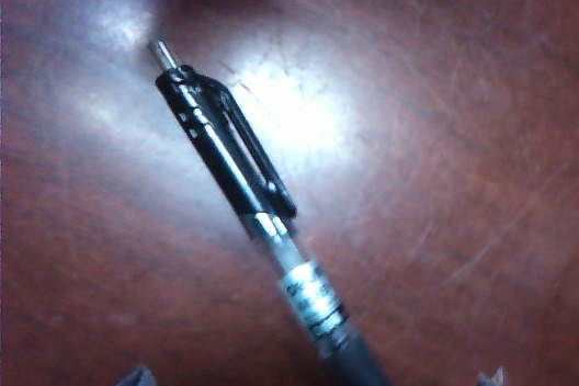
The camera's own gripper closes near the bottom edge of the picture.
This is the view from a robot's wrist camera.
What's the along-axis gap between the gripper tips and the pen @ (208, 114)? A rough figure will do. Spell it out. Six centimetres
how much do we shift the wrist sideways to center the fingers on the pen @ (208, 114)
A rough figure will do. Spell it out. Three centimetres left
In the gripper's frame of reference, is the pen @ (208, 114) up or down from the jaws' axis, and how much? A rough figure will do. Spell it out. Three centimetres up
